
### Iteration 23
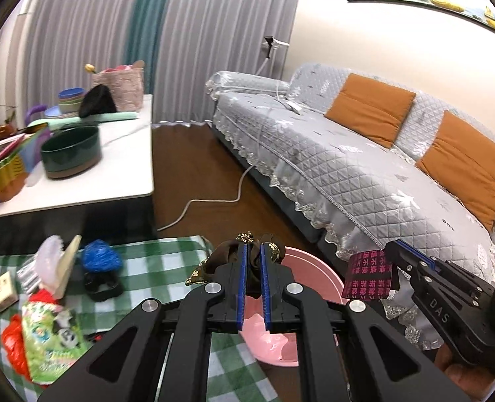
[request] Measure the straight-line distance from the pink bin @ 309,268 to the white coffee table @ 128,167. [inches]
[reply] 16.3 inches
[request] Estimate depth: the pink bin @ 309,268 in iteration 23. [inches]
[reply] 16.1 inches

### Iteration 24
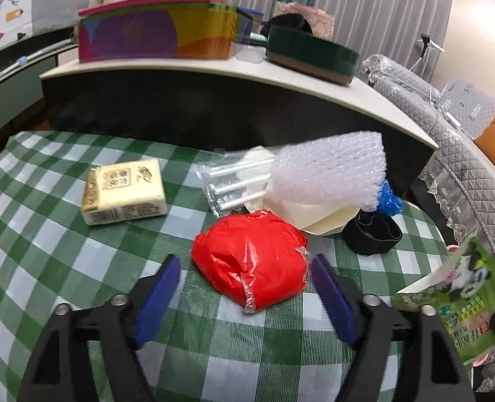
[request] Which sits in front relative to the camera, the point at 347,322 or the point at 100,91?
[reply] The point at 347,322
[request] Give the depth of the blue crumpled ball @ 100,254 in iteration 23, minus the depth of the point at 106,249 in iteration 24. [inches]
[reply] 3.3 inches
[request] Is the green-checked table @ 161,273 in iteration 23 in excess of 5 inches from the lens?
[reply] Yes

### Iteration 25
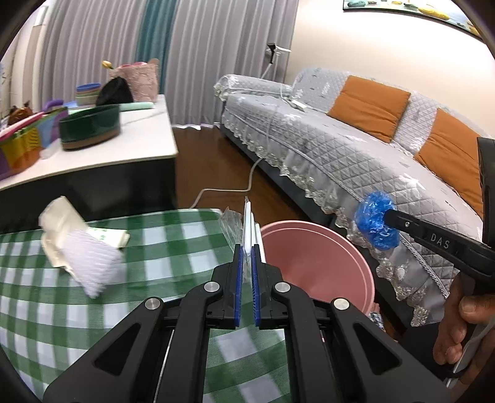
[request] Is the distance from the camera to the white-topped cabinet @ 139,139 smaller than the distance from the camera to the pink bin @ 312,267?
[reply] Yes
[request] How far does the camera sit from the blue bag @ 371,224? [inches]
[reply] 6.9 inches
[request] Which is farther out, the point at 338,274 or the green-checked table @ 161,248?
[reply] The point at 338,274
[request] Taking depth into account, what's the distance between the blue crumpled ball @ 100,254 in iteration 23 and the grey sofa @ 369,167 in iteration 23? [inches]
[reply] 26.8 inches
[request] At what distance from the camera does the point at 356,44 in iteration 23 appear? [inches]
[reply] 41.1 inches
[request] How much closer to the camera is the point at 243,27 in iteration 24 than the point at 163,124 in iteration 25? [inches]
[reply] 5.2 inches
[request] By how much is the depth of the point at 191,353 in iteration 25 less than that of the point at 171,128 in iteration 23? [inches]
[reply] 70.5 inches
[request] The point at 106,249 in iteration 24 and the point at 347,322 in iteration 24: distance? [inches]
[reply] 6.6 inches
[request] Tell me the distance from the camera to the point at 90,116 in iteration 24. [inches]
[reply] 8.7 inches
